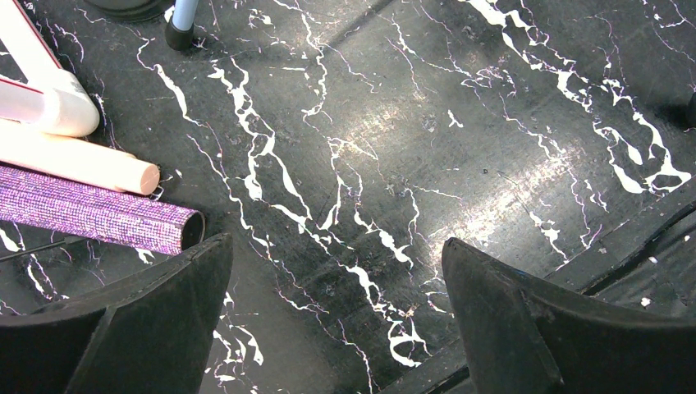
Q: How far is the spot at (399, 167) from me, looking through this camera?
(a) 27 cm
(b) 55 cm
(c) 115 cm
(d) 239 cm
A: (a)
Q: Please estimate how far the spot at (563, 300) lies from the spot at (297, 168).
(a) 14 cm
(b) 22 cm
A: (b)
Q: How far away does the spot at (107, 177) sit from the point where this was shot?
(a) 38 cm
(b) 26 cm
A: (b)
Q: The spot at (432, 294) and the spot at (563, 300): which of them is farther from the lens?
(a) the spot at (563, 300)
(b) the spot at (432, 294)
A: (b)
